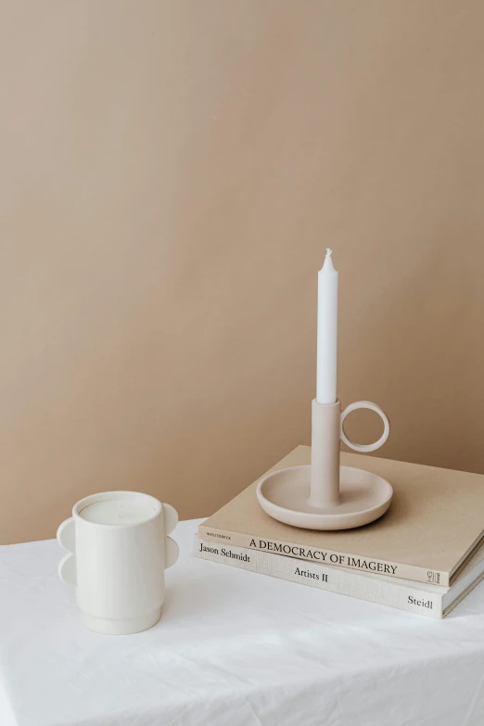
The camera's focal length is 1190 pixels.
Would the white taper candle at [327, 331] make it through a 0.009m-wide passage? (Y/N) N
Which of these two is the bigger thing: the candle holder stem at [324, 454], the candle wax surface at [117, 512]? It'd be the candle holder stem.
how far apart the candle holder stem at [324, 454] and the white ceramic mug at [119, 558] About 0.29m.
